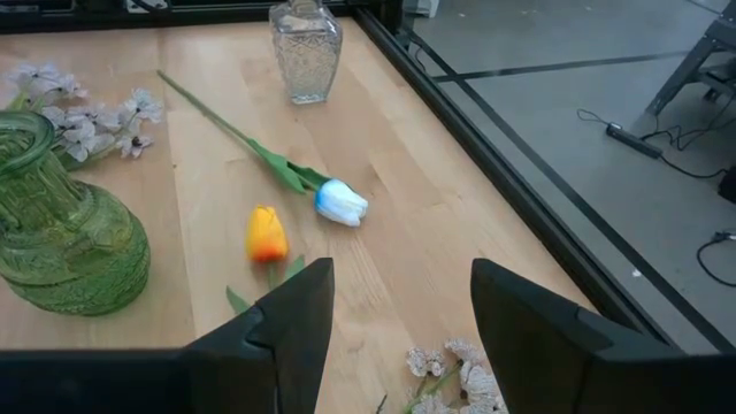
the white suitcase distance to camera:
not in frame
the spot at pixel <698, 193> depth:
178.6 centimeters
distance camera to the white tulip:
31.5 centimeters
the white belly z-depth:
not in this picture
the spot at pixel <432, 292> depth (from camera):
29.5 centimeters
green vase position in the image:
<58, 230>
